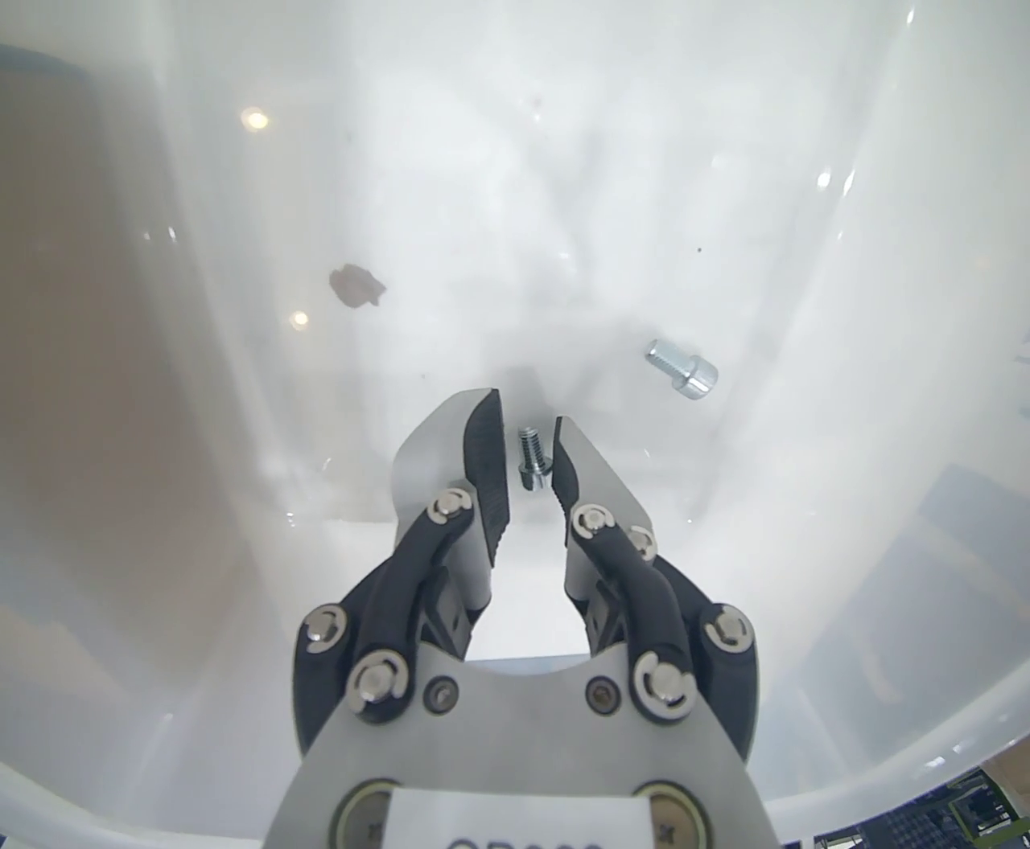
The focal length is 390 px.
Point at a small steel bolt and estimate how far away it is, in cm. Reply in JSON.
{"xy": [533, 460], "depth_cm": 13.8}
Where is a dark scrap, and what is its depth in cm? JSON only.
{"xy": [355, 286], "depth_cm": 10.6}
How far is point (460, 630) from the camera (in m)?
0.089
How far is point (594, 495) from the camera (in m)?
0.099
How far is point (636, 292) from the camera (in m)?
0.114
